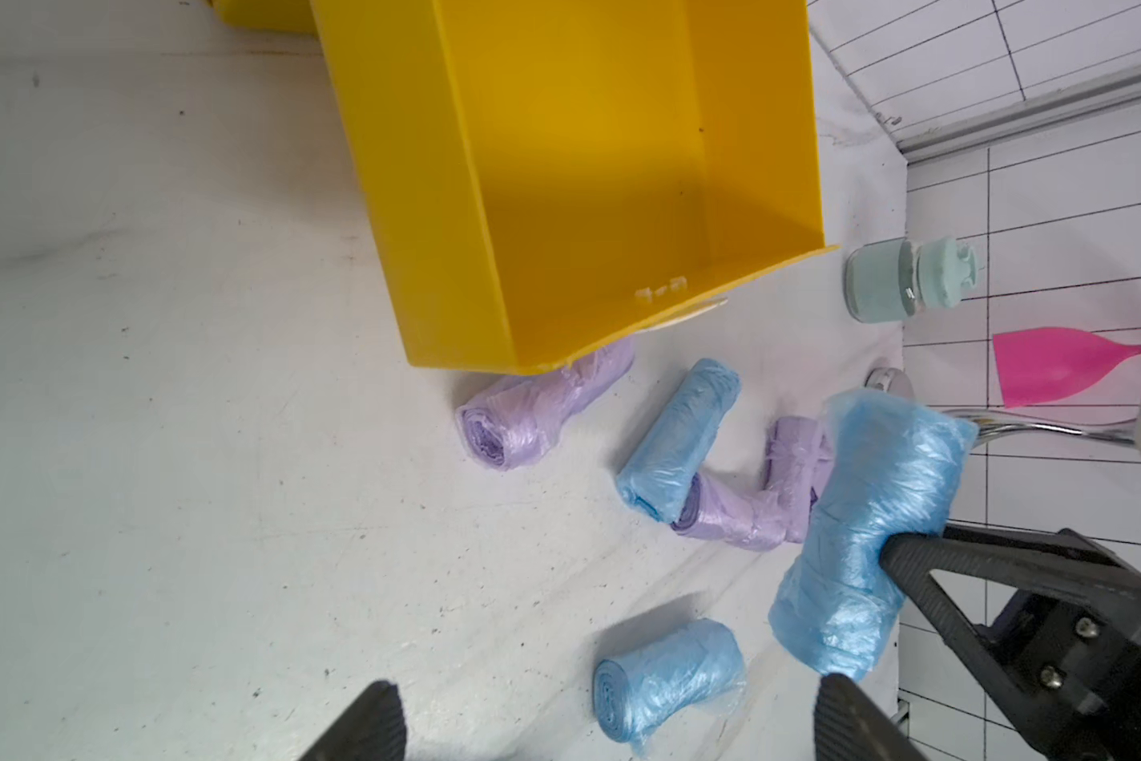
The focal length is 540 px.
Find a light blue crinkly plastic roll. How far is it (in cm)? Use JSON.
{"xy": [904, 447], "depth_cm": 21.4}
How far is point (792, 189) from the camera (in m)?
0.249
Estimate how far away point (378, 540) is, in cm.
23.1
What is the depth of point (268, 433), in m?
0.202
